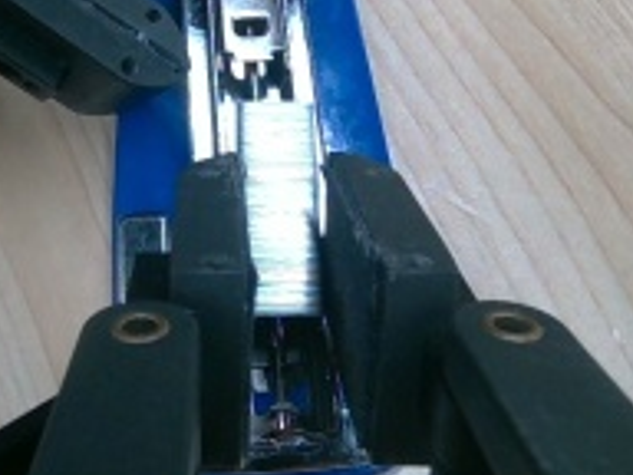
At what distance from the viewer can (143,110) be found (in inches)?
5.56

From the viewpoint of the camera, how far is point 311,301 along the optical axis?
0.096 metres

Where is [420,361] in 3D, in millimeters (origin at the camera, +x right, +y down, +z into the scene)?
(10, 13, 78)

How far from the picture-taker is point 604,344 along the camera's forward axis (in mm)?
153

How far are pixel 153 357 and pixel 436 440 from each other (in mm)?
32

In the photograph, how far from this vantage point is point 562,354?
70 millimetres

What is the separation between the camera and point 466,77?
0.543 ft

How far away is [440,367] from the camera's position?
0.076 m

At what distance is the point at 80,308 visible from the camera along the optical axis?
140 millimetres

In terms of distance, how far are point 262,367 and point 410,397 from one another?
0.099ft

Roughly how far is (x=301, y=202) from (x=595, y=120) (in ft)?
0.317

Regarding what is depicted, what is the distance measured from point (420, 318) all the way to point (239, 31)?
74 millimetres

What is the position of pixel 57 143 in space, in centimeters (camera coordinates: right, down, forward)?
(-5.6, -2.0, 14.9)

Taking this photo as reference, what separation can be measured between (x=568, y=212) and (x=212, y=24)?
85mm

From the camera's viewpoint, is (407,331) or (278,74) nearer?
(407,331)

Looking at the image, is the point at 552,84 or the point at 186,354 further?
the point at 552,84

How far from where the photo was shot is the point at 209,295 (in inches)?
2.87

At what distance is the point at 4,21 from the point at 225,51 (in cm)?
3.8

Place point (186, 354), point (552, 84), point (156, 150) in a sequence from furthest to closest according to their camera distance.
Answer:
point (552, 84) > point (156, 150) > point (186, 354)

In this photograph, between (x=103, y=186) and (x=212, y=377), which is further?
(x=103, y=186)

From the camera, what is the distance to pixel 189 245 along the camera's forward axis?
0.076 m

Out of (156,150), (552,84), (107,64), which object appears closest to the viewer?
(107,64)

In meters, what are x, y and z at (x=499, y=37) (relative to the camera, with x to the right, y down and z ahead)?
(0.042, -0.046, 0.169)
